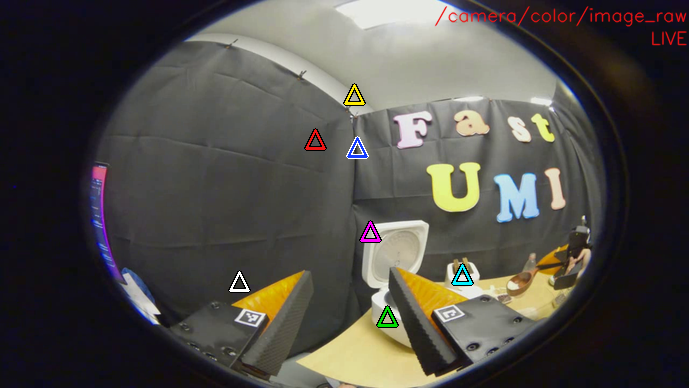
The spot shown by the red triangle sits 1051 millimetres from the camera.
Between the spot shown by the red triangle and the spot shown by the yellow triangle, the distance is 2528 millimetres.
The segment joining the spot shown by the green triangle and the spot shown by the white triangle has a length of 618 millimetres.
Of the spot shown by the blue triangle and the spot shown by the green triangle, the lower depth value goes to the spot shown by the green triangle.
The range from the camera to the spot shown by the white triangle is 564 millimetres.
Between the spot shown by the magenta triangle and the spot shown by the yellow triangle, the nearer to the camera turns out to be the spot shown by the magenta triangle.
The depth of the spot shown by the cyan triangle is 481 millimetres.
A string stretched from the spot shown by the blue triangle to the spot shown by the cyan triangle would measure 1227 millimetres.
